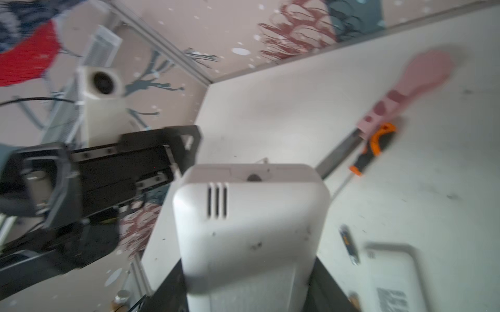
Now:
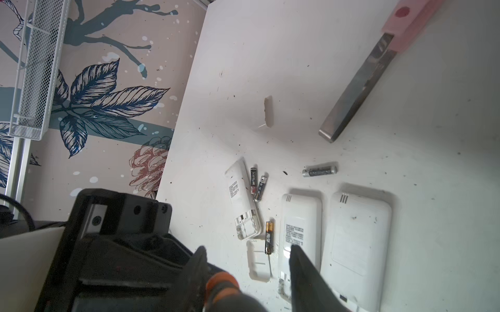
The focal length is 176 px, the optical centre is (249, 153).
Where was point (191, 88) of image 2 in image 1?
hidden
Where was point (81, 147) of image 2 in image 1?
hidden
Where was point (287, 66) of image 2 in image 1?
[280, 137]
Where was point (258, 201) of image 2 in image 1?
hidden
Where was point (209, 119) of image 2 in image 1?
hidden
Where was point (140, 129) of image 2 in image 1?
hidden
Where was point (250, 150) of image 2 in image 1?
hidden
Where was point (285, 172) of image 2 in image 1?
hidden
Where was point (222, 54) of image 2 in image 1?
[223, 123]
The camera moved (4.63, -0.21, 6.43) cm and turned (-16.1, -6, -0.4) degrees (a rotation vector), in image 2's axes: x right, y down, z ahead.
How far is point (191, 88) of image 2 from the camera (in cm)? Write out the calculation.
Match in image 1: hidden, so can't triangulate
Depth by eye ≈ 59.6 cm
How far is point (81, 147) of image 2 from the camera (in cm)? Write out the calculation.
Match in image 1: hidden, so can't triangulate
Depth by eye ≈ 57.6 cm
